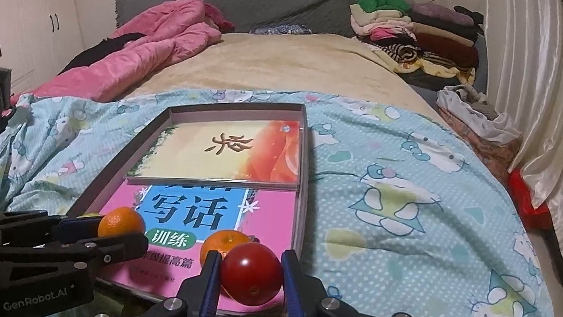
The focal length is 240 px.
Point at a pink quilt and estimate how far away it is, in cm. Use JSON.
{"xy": [181, 40], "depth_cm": 95.6}
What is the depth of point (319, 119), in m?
0.36
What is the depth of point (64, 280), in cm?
7.7
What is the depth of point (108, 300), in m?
0.15
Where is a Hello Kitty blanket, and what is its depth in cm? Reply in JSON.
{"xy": [411, 227], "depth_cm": 18.0}
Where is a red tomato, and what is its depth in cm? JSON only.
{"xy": [250, 268], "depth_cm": 10.4}
